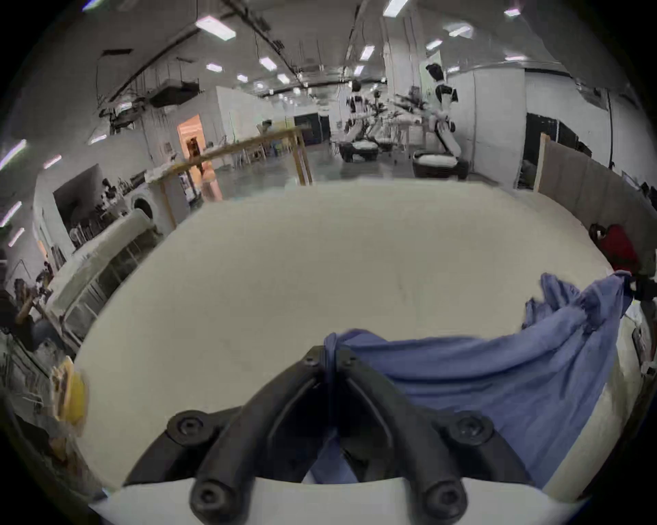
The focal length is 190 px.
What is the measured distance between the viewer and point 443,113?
1442mm

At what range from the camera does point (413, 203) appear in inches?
22.59

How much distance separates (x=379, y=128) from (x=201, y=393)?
202.41 inches

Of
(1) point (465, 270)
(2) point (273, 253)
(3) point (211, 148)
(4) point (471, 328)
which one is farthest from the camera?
(3) point (211, 148)

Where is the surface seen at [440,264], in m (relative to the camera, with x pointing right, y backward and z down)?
(0.218, -0.338, 0.003)

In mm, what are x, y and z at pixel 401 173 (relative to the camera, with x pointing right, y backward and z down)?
(1051, -2484, -1288)

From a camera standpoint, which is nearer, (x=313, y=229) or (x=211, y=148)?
(x=313, y=229)

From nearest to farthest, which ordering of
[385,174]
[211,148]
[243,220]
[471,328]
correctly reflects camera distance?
[471,328] < [243,220] < [211,148] < [385,174]

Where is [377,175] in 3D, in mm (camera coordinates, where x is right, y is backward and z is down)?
(692, -2507, -1237)

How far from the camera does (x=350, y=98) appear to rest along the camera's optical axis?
2515mm

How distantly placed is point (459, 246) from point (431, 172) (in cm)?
207.2

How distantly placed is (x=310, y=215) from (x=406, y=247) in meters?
0.31

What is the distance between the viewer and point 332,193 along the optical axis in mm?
719

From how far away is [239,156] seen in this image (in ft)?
17.85

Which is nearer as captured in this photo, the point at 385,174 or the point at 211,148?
the point at 211,148

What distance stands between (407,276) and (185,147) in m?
8.17

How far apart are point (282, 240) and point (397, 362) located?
396 mm

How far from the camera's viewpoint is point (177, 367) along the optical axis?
22.4 centimetres

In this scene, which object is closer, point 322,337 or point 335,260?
point 322,337

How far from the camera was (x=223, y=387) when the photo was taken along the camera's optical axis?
8.05 inches

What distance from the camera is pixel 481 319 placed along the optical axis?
0.760 ft

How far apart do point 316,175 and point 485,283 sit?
3073 millimetres

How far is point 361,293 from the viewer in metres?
0.31
